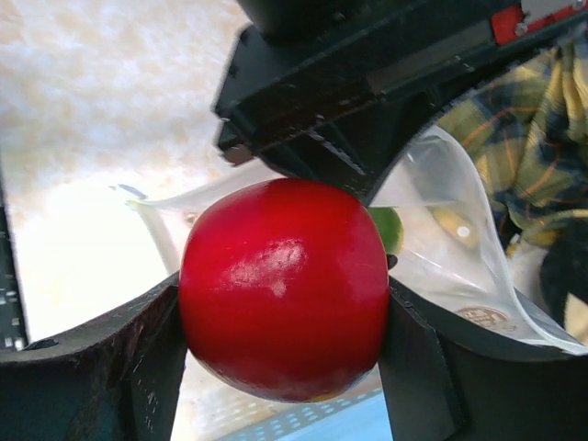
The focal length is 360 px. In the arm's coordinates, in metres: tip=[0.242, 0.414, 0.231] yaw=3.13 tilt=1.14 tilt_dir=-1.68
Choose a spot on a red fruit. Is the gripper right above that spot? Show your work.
Red fruit: pixel (285, 271)
Where the gripper would land: (284, 272)
Offset right in the picture ≈ -0.010 m
Offset up in the picture ≈ -0.006 m
Picture right, in the arm's axes = (cos(yaw), sin(yaw)) = (cos(3.13), sin(3.13)) = (-1.000, 0.012)
Picture up, in the arm's axes = (-sin(yaw), cos(yaw)) = (-0.012, -1.000)
Move = offset right × picture right + offset up × picture up = -0.010 × (-1.000, 0.012) + (-0.006) × (-0.012, -1.000) = (0.010, 0.006) m
Target = tip + move = (0.242, 0.414) + (0.010, 0.006) = (0.252, 0.420) m
Length of the move = √(0.010² + 0.006²) = 0.012 m
Lined up (within 0.02 m)? 0.012 < 0.02, so yes
